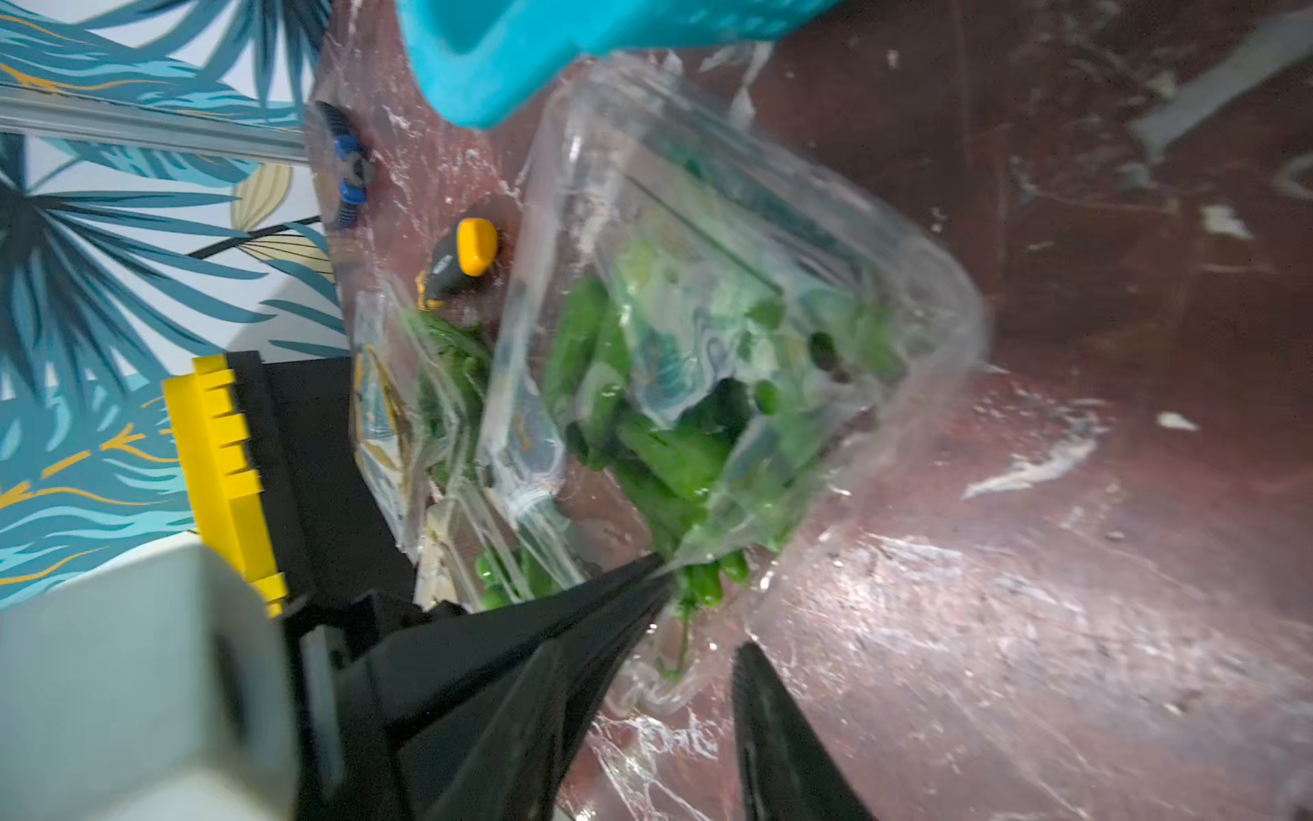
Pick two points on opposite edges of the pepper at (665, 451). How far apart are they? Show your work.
Real span ≈ 1.9 cm
Edge pixels: (654, 474), (681, 423)
Span in pixels = sqrt((681 - 654)^2 + (474 - 423)^2) = 58 px
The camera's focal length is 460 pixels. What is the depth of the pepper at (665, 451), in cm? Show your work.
Depth = focal length * real span / span in pixels = 460 * 1.9 / 58 = 15.1 cm
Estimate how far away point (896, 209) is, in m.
0.137
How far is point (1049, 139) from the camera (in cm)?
11.1
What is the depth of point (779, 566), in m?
0.190
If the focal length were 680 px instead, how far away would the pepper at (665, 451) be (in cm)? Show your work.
Depth = focal length * real span / span in pixels = 680 * 1.9 / 58 = 22.3 cm
